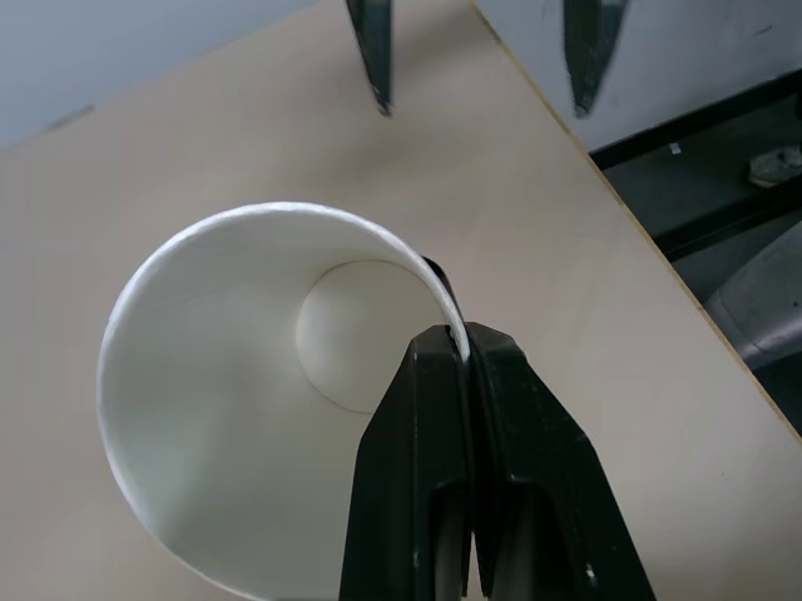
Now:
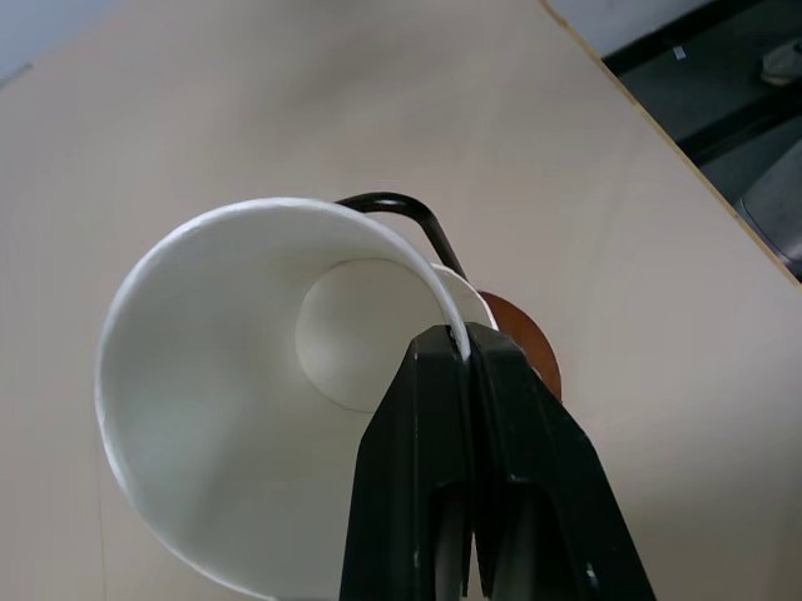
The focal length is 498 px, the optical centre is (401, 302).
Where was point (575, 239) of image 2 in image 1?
[562, 314]
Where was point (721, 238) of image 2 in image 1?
[686, 325]
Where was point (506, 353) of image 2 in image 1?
on the gripper
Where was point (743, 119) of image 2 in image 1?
[731, 214]
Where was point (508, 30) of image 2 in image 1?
[518, 129]
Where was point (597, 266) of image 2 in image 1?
[579, 339]
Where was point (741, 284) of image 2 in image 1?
[701, 367]
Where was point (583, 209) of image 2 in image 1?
[570, 289]
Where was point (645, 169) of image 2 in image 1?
[626, 260]
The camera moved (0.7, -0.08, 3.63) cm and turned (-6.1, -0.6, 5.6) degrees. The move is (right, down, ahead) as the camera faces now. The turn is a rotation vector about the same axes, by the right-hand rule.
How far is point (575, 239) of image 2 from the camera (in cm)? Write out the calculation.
Match in image 1: (562, 314)
Lens distortion: small
Corrected for the turn = (562, 314) rotated by (6.1, 0.6, -5.6) degrees = (566, 245)
Disparity in x = 566 − 575 = -9 px, too small to triangulate
Depth by eye ≈ 26.2 cm
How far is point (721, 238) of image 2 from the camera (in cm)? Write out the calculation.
Match in image 1: (686, 325)
Lens distortion: small
Corrected for the turn = (686, 325) rotated by (6.1, 0.6, -5.6) degrees = (692, 243)
Disparity in x = 692 − 721 = -29 px
Pixels from centre = 692 − 401 = 291 px
Depth = (focal length × move right − pixels from centre × move ahead) ÷ disparity = (498 × 0.7 − 291 × 3.63) ÷ (-29) = (348.6 − 1056.33) ÷ (-29) = -707.73 ÷ (-29) = 24.4 cm
